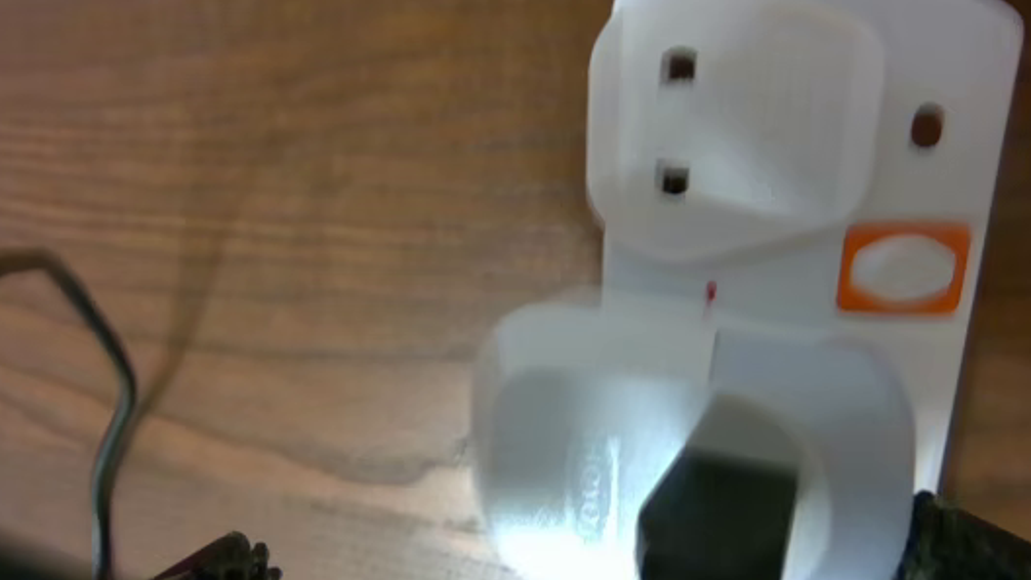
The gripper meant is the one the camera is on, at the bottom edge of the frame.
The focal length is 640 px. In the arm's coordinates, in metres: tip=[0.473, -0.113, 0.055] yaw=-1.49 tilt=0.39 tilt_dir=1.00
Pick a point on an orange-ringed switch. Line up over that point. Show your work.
Orange-ringed switch: pixel (903, 266)
Going straight down, the gripper lands at: (568, 543)
Gap right in the image: about 0.049 m
Gap up in the image: about 0.044 m
Image right, in the arm's axes = (cos(yaw), sin(yaw)) = (cos(-1.49), sin(-1.49)) = (0.081, -0.997)
Image up, in the arm's axes = (-sin(yaw), cos(yaw)) = (0.997, 0.081)
Move = gap right * image right + gap up * image up = 0.049 * (0.081, -0.997) + 0.044 * (0.997, 0.081) = (0.048, -0.045) m
Goal = tip + move = (0.473, -0.113) + (0.048, -0.045) = (0.521, -0.158) m
Length of the move = sqrt(0.048^2 + (-0.045)^2) = 0.066 m
Already lined up (within 0.02 m)? 0.066 >= 0.02, so no
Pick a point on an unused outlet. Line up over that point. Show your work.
Unused outlet: pixel (744, 106)
Going straight down, the gripper lands at: (568, 543)
Gap right in the image: about 0.023 m
Gap up in the image: about 0.069 m
Image right, in the arm's axes = (cos(yaw), sin(yaw)) = (cos(-1.49), sin(-1.49)) = (0.081, -0.997)
Image up, in the arm's axes = (-sin(yaw), cos(yaw)) = (0.997, 0.081)
Move = gap right * image right + gap up * image up = 0.023 * (0.081, -0.997) + 0.069 * (0.997, 0.081) = (0.071, -0.017) m
Goal = tip + move = (0.473, -0.113) + (0.071, -0.017) = (0.544, -0.130) m
Length of the move = sqrt(0.071^2 + (-0.017)^2) = 0.073 m
Already lined up (within 0.02 m)? 0.073 >= 0.02, so no
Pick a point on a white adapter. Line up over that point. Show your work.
White adapter: pixel (573, 442)
Going straight down, the gripper lands at: (568, 543)
Gap right in the image: about 0.001 m
Gap up in the image: about 0.018 m
Image right, in the arm's axes = (cos(yaw), sin(yaw)) = (cos(-1.49), sin(-1.49)) = (0.081, -0.997)
Image up, in the arm's axes = (-sin(yaw), cos(yaw)) = (0.997, 0.081)
Move = gap right * image right + gap up * image up = 0.001 * (0.081, -0.997) + 0.018 * (0.997, 0.081) = (0.018, 0.000) m
Goal = tip + move = (0.473, -0.113) + (0.018, 0.000) = (0.491, -0.113) m
Length of the move = sqrt(0.018^2 + 0.000^2) = 0.018 m
Already lined up (within 0.02 m)? 0.018 < 0.02, so yes
